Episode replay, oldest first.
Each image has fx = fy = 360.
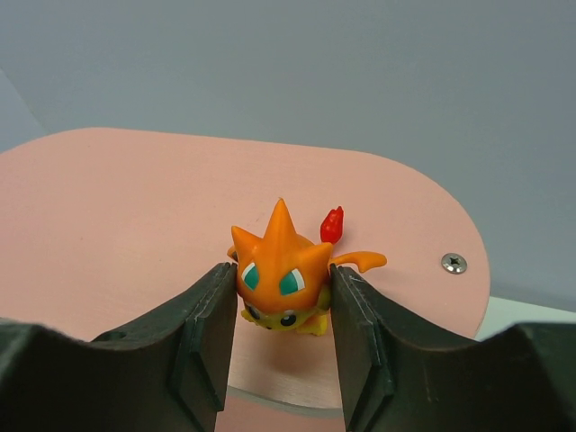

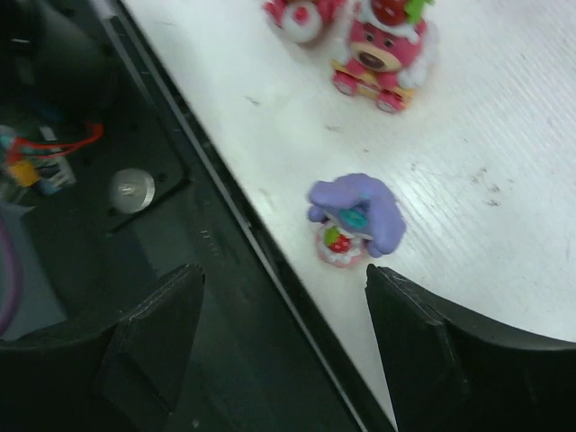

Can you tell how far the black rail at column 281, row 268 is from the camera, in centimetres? Roughly 21.3 centimetres.
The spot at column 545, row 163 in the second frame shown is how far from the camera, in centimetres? Roughly 18.9 centimetres.
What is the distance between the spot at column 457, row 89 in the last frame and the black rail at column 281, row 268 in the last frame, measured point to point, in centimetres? Roughly 14.6 centimetres.
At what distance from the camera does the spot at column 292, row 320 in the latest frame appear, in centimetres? Roughly 20.8 centimetres.
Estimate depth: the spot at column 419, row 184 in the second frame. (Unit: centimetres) Roughly 20.1 centimetres.
